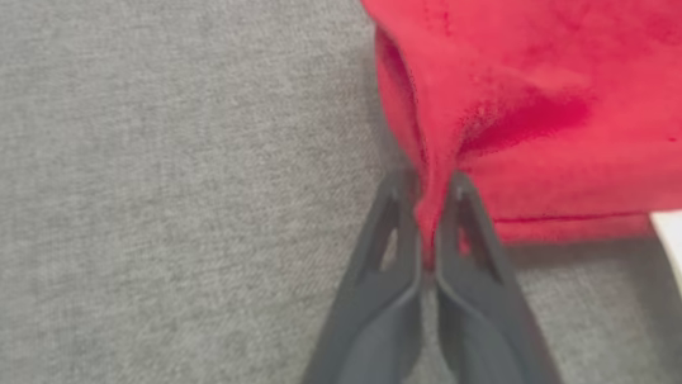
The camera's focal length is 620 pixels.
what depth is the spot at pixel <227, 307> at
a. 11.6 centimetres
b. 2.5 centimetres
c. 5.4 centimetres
a. 11.6 centimetres
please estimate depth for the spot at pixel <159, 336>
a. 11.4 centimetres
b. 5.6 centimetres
a. 11.4 centimetres
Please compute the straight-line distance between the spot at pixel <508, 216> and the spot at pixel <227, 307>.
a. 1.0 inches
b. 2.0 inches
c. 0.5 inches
b. 2.0 inches
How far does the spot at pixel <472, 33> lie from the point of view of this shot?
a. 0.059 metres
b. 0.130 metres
b. 0.130 metres
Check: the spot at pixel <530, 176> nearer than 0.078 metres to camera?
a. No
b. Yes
a. No
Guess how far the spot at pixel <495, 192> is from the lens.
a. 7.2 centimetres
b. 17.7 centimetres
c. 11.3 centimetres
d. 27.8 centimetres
c. 11.3 centimetres
